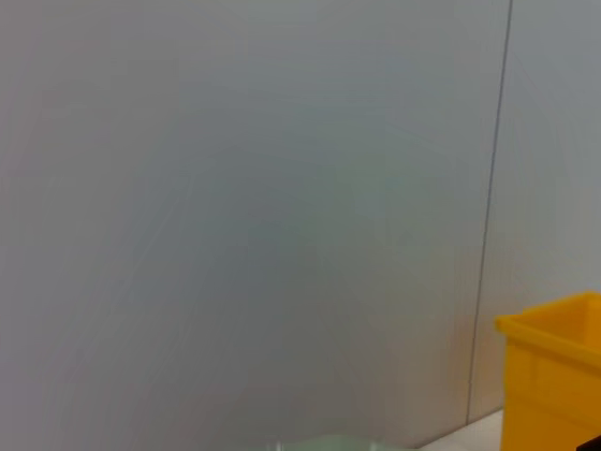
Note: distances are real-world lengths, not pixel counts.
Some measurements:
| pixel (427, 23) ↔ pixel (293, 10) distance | 11.6 cm |
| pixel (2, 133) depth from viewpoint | 29.8 cm |
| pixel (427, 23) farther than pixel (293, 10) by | 7.1 cm |
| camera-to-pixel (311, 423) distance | 45.7 cm |
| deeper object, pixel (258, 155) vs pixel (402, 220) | Pixel (402, 220) |
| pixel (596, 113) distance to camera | 63.7 cm |
